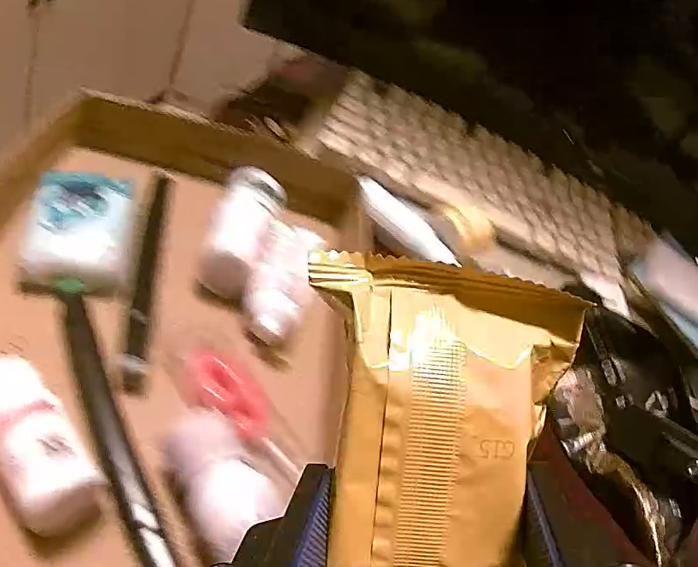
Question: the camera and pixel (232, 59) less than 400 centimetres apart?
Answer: yes

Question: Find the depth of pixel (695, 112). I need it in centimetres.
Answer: 39.5 centimetres

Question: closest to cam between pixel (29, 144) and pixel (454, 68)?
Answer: pixel (29, 144)

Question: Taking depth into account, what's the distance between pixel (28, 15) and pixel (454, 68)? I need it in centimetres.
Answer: 96.0 centimetres

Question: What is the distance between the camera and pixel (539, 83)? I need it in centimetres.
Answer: 42.4 centimetres

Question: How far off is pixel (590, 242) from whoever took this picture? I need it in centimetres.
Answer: 43.2 centimetres

